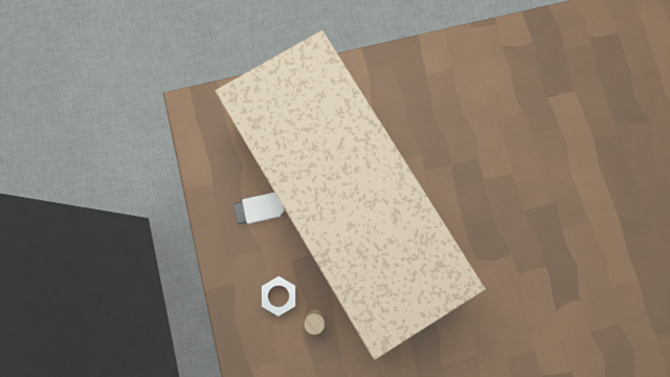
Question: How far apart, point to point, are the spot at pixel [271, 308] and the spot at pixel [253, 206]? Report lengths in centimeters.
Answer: 10.0

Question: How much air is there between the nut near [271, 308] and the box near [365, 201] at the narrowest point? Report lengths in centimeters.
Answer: 3.2

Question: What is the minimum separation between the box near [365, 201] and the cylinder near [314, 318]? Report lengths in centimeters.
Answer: 2.4

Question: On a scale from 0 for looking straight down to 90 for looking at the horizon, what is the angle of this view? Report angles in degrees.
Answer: 7

